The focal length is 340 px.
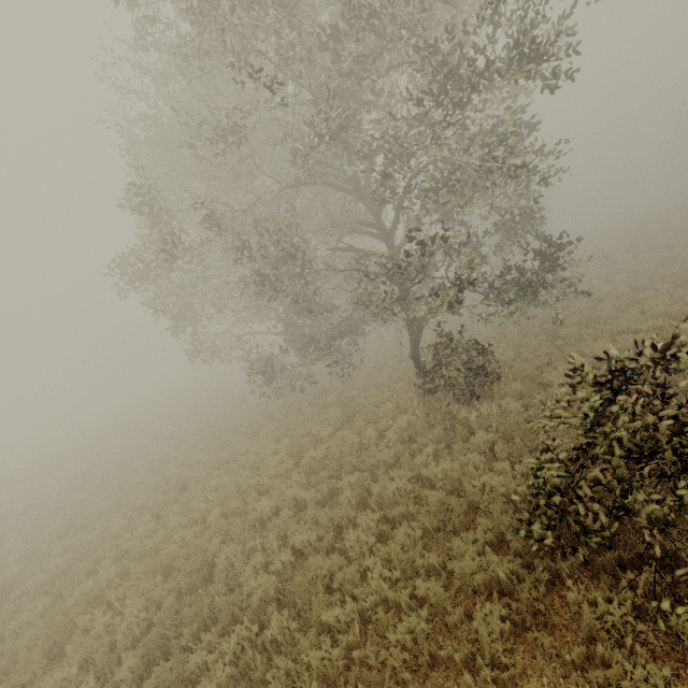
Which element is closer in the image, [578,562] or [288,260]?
[578,562]

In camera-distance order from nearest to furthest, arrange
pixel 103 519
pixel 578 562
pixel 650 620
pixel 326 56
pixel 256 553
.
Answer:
1. pixel 650 620
2. pixel 578 562
3. pixel 256 553
4. pixel 326 56
5. pixel 103 519

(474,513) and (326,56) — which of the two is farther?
(326,56)

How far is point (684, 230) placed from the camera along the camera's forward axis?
2289 centimetres

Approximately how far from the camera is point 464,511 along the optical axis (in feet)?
23.0

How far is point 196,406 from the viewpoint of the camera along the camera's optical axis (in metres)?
24.2

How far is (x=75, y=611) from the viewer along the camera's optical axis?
749cm

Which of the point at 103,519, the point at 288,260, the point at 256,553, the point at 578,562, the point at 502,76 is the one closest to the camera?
the point at 578,562

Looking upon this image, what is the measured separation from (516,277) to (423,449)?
6.14 m

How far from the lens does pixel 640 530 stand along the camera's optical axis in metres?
5.05

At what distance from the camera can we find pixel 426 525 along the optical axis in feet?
21.9

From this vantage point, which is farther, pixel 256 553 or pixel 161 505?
pixel 161 505

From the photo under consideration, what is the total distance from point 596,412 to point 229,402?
73.2 feet

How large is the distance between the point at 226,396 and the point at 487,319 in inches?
786

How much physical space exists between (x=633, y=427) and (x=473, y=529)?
12.4 ft

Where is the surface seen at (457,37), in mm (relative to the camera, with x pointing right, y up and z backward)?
(3665, 9919, -11117)

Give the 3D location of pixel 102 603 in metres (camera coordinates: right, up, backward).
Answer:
(-5.59, -6.01, -7.96)

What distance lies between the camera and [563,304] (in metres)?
16.9

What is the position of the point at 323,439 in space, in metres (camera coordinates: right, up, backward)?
(-0.75, -3.41, -12.34)
